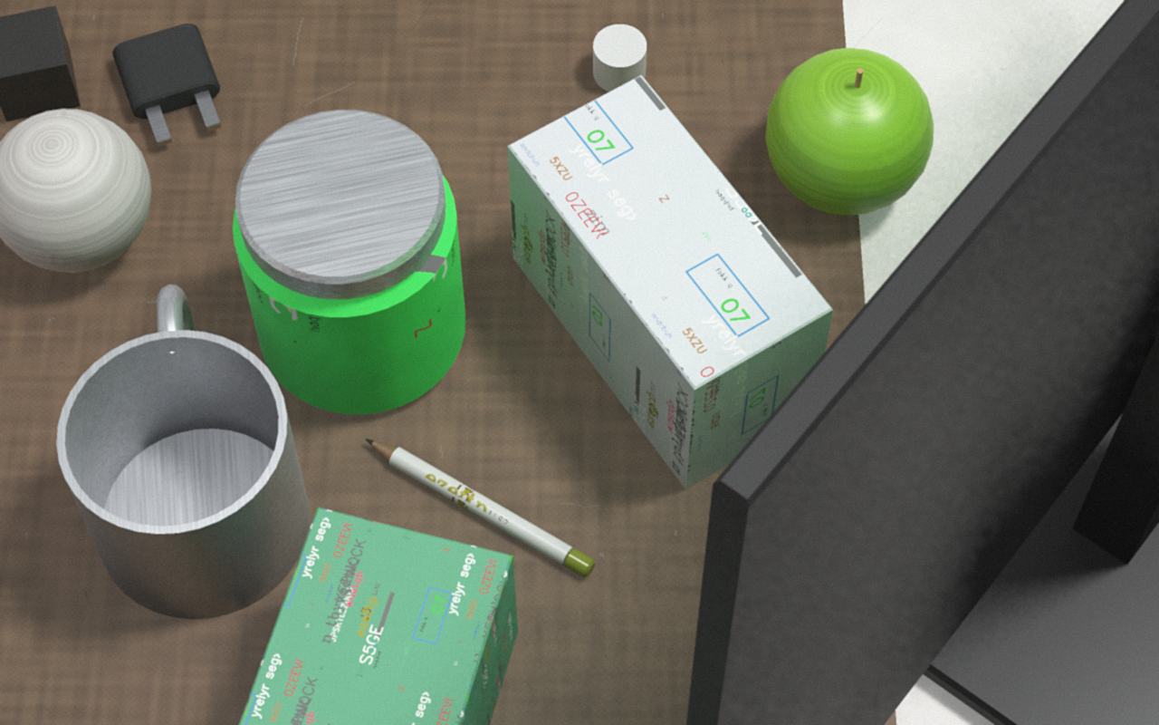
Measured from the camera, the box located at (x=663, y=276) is 84.6 cm away.
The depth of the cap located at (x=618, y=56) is 97.6 cm.
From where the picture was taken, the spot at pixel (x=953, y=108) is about 98.9 cm away.
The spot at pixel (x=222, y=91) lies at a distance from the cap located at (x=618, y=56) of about 17.5 cm.
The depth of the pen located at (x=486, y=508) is 88.3 cm.
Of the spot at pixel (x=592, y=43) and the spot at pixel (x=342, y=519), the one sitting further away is the spot at pixel (x=592, y=43).
